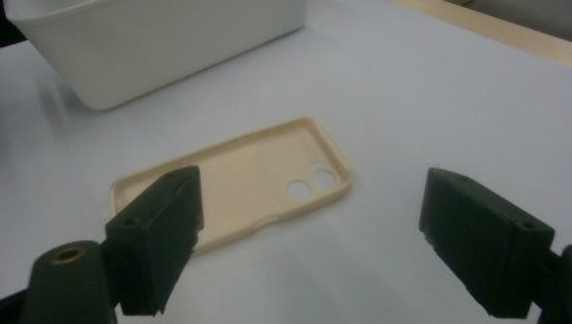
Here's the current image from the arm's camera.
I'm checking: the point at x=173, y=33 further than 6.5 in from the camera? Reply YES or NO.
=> YES
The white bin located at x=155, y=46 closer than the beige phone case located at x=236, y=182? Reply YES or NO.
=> NO
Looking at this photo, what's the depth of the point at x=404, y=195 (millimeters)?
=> about 200 mm
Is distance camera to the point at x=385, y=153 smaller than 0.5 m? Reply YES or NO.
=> YES
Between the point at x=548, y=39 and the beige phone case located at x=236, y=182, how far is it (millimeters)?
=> about 377 mm
